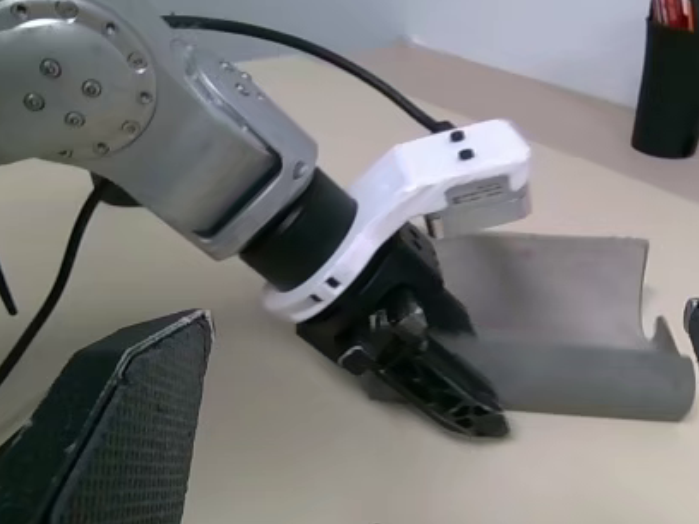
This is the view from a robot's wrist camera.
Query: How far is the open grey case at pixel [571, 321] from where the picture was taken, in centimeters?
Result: 38.2 cm
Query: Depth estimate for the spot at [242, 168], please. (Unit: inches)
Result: 9.7 in
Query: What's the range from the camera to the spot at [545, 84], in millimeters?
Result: 819 mm
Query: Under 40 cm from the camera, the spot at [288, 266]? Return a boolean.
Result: true
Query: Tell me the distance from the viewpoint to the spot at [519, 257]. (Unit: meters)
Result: 0.377 m
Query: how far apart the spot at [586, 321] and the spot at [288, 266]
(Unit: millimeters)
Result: 199 mm
